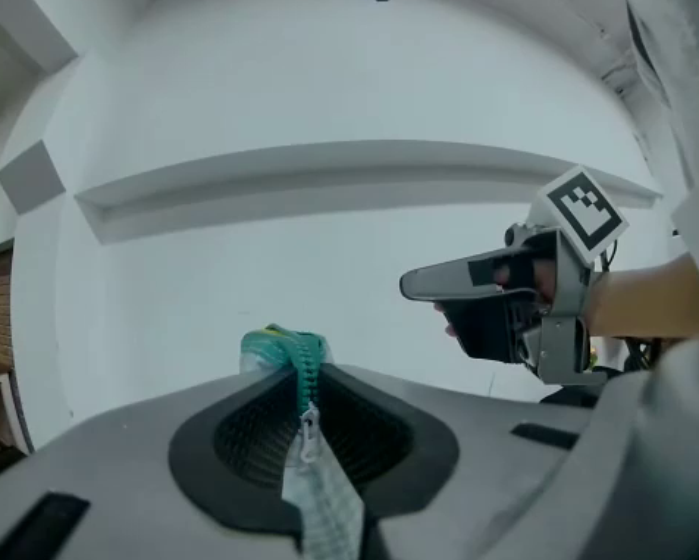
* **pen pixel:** Not in this picture.
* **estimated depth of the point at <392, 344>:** 28.1 inches.
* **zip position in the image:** <306, 384>
